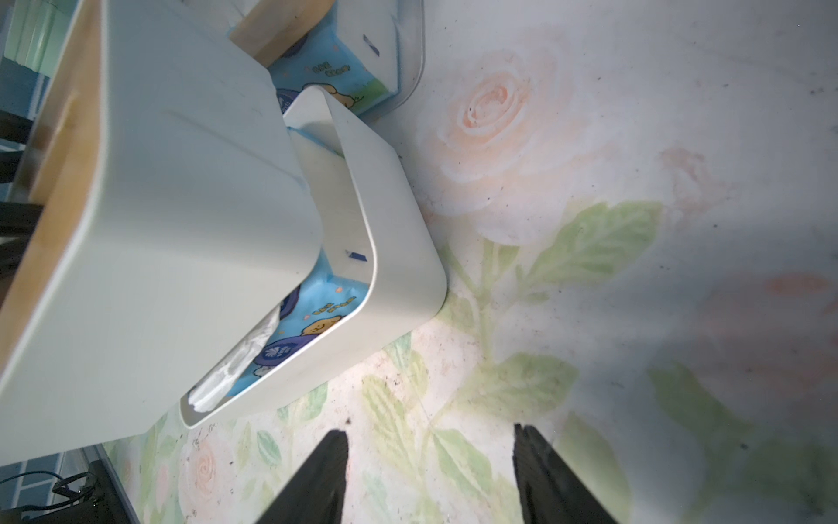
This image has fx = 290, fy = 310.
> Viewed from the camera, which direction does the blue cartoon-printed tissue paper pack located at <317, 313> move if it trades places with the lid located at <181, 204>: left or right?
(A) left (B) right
(A) left
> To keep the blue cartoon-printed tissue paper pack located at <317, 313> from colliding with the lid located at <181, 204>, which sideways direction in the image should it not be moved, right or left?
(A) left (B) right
(A) left
